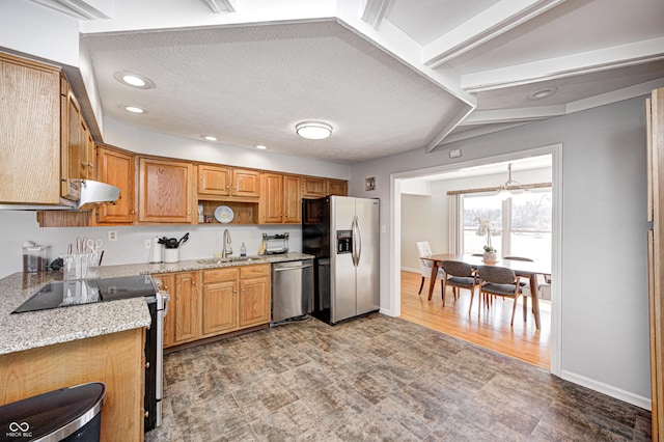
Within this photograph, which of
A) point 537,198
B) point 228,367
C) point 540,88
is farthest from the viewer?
point 537,198

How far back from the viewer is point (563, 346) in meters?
2.39

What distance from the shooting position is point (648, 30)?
1490mm

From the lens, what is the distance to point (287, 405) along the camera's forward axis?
2039 millimetres

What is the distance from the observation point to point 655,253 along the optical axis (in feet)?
4.78

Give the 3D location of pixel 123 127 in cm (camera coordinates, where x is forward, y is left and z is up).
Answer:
(275, 211, 95)

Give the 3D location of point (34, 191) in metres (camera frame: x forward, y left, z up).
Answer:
(1.28, 1.40, 0.14)

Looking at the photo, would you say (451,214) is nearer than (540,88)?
No

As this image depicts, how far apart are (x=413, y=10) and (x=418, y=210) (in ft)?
21.0

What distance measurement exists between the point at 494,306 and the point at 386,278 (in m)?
1.97

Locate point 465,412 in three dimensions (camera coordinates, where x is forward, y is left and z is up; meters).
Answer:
(1.97, -0.97, -1.39)

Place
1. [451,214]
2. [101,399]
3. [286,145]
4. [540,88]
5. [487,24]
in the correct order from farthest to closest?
1. [451,214]
2. [286,145]
3. [540,88]
4. [487,24]
5. [101,399]

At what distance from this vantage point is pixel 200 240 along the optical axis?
3520 millimetres

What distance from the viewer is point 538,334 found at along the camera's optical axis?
3.33 meters

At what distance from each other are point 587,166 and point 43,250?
482cm

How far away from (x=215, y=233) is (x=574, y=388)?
403cm

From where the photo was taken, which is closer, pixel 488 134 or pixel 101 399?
pixel 101 399

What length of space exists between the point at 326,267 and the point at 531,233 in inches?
174

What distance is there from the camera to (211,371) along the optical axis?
248 cm

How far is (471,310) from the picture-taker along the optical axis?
4.24 m

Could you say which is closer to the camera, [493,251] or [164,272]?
[164,272]

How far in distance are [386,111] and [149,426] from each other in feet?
9.62

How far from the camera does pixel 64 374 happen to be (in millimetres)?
1235
